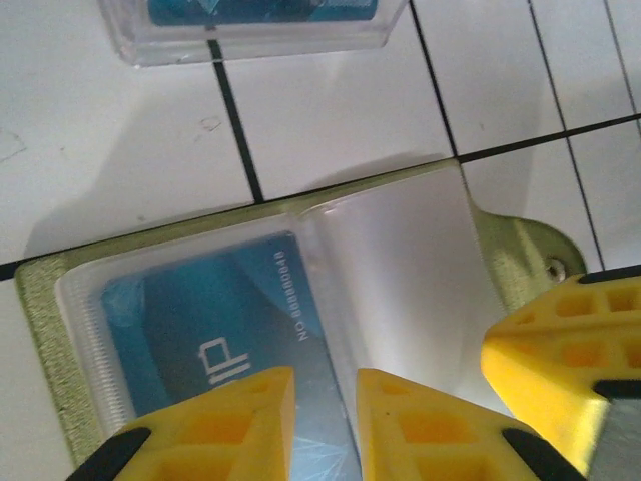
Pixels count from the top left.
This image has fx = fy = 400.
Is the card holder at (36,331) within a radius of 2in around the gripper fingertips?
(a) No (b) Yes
a

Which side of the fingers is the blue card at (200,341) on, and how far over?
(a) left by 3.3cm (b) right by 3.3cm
a

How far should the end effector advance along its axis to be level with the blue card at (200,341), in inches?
0.5in

